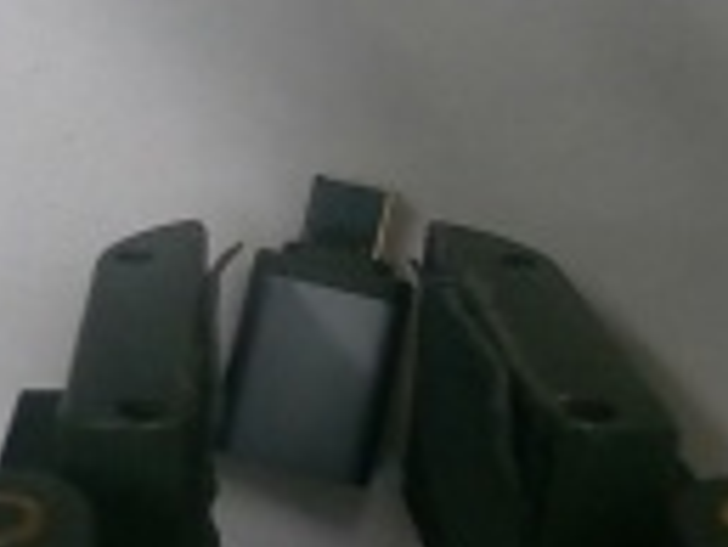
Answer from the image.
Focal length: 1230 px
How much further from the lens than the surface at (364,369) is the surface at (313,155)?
1 in
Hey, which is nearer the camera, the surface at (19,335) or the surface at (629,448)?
The surface at (629,448)
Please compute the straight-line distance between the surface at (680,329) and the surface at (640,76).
1 in
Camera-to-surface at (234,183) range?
5 in
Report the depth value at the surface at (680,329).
5 in
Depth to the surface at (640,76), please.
5 in
